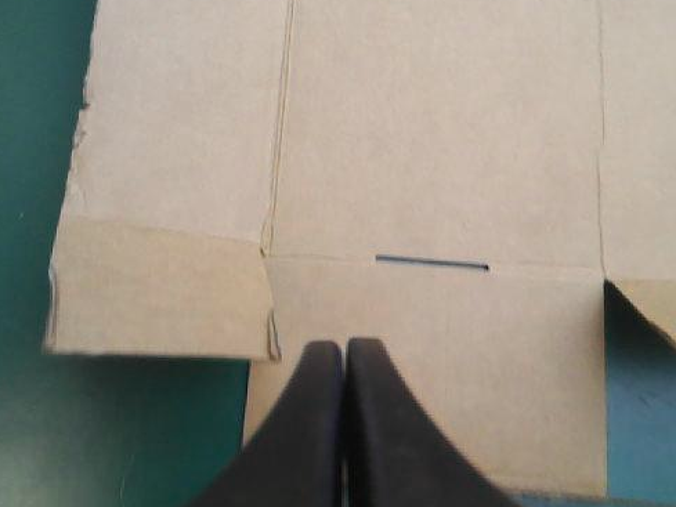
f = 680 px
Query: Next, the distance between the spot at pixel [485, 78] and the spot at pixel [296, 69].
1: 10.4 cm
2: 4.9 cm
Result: 1
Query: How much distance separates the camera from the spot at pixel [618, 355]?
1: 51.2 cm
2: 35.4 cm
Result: 2
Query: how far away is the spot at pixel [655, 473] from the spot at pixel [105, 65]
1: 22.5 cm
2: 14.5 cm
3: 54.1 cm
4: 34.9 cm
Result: 4
